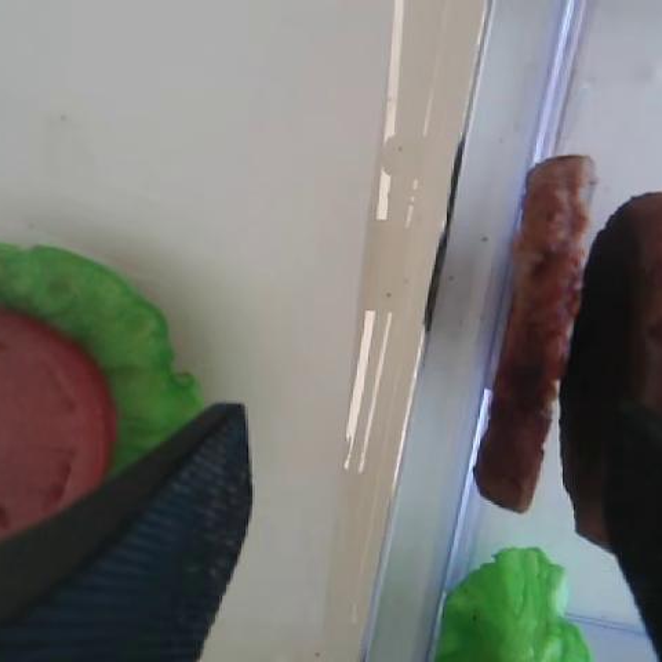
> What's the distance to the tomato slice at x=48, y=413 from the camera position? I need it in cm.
Its depth is about 21.2 cm.
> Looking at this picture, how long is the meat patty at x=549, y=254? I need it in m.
close to 0.083 m
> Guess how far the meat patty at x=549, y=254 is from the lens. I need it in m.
Roughly 0.136 m.
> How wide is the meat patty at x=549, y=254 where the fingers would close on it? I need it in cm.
I'd say 1.3 cm.
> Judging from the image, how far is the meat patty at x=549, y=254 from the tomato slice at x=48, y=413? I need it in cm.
~16.7 cm
